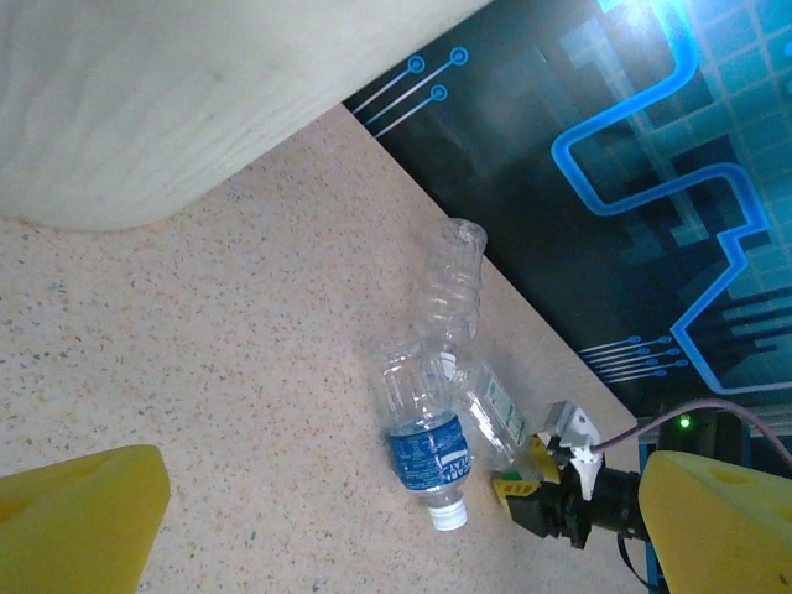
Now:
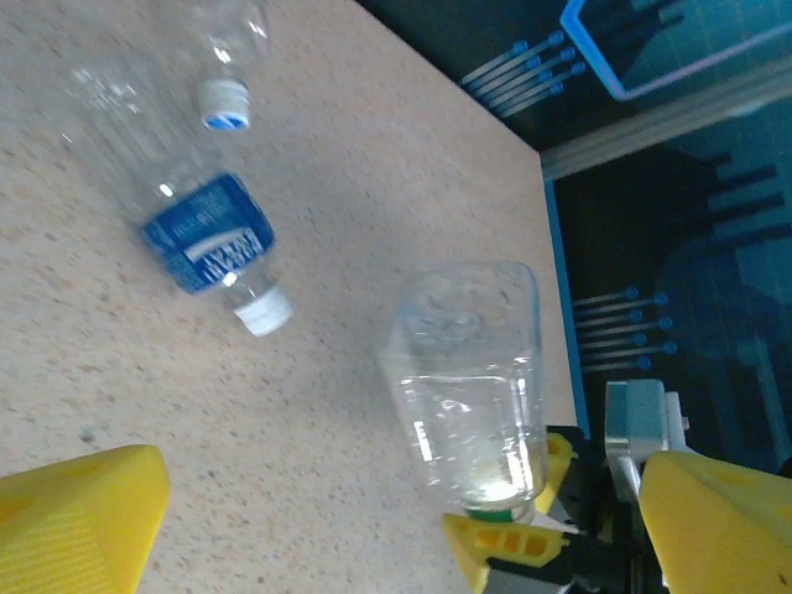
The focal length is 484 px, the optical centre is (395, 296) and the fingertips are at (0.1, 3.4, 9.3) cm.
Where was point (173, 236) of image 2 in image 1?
[437, 446]
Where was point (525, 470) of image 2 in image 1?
out of view
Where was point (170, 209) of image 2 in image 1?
[438, 427]
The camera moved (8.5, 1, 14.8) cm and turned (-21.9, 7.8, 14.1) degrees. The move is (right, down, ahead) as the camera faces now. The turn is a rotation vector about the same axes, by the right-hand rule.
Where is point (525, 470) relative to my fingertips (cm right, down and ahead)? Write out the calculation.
In image 1: out of view, so can't triangulate
Depth by eye ≈ 19.5 cm
Right of the camera = (x - centre x) * depth / focal length = (525 - 395) * 19.5 / 484 = 5.2 cm
Down from the camera = (y - centre y) * depth / focal length = (470 - 296) * 19.5 / 484 = 7.0 cm
Offset = (right, down, depth) - fingertips = (5.2, 7.0, 19.5) - (0.1, 3.4, 9.3) = (5.1, 3.6, 10.2) cm
Is that point where the fingertips would close? no
